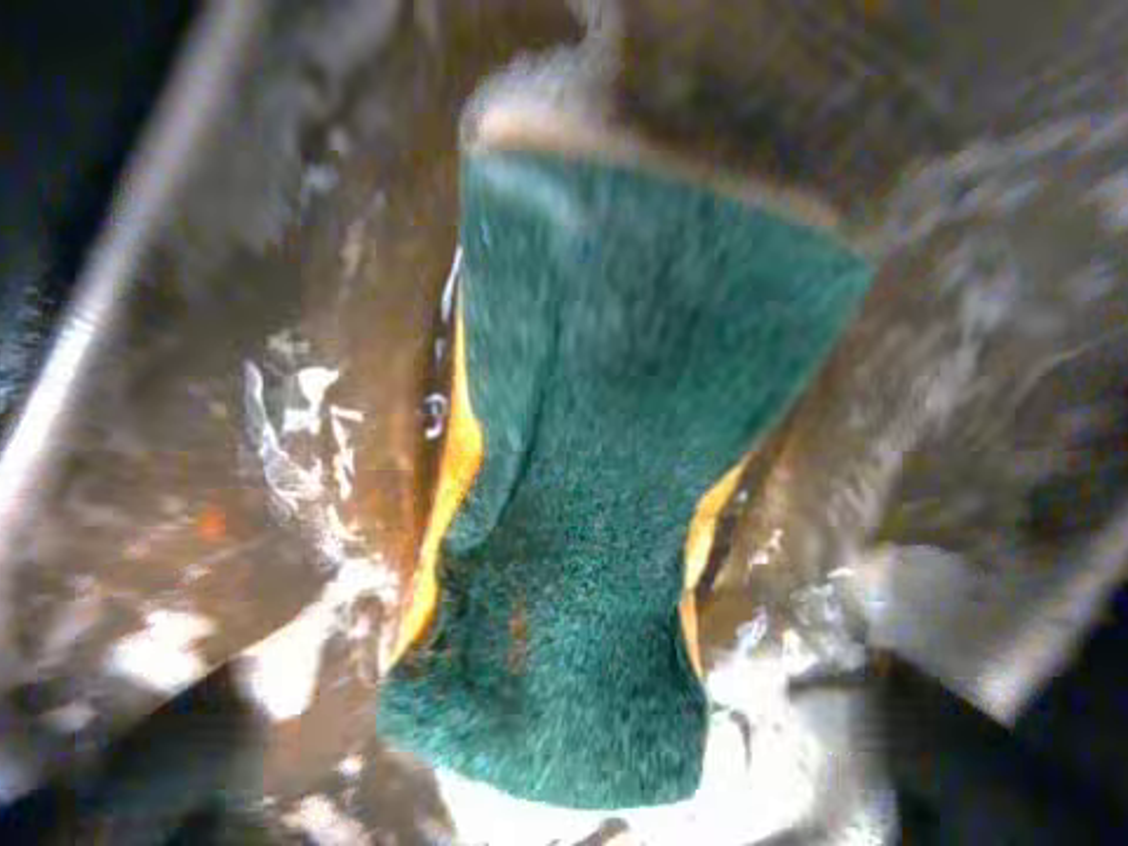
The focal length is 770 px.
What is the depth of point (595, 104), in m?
0.116
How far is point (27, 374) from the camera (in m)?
0.134
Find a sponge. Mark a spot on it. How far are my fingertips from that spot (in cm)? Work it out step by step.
Where the fingertips would meet: pixel (562, 695), depth ~ 9.5 cm
Sponge: pixel (598, 403), depth ~ 10.7 cm
Ahead = object depth - fingertip depth = 10.7 - 9.5 = 1.2 cm
Right of the fingertips ~ 0.5 cm
Down from the fingertips ~ -3.7 cm
Straight-line distance = sqrt(ahead**2 + right**2 + down**2) = sqrt(1.2**2 + 0.5**2 + (-3.7)**2) = 3.9 cm
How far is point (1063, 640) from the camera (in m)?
0.133
